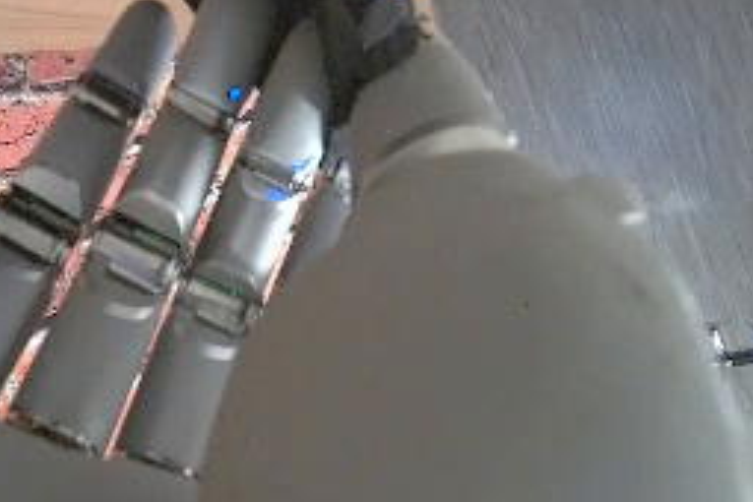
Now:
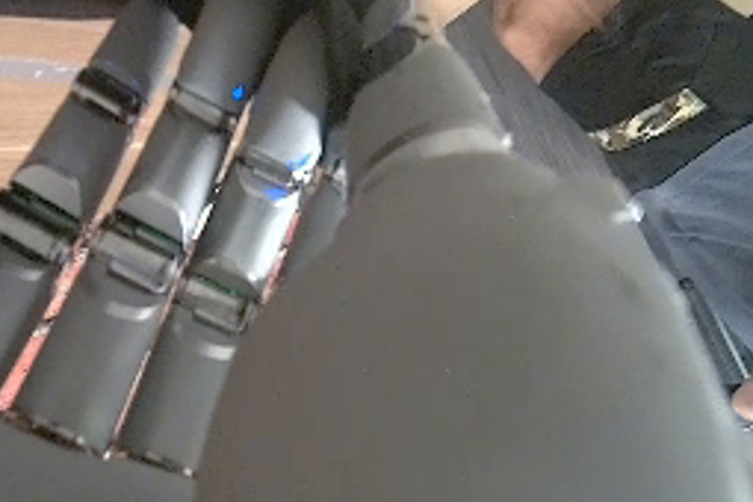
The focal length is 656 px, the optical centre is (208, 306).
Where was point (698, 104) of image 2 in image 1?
out of view
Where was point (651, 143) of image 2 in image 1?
out of view
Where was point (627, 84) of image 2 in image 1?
out of view
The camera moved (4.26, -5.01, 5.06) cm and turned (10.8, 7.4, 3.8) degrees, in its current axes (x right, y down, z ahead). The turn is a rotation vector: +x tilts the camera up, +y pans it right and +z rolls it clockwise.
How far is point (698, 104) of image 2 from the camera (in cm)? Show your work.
In image 1: out of view, so can't triangulate
Depth by eye ~ 93.9 cm
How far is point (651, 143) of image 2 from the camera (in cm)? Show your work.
In image 1: out of view, so can't triangulate
Depth by eye ~ 99.3 cm
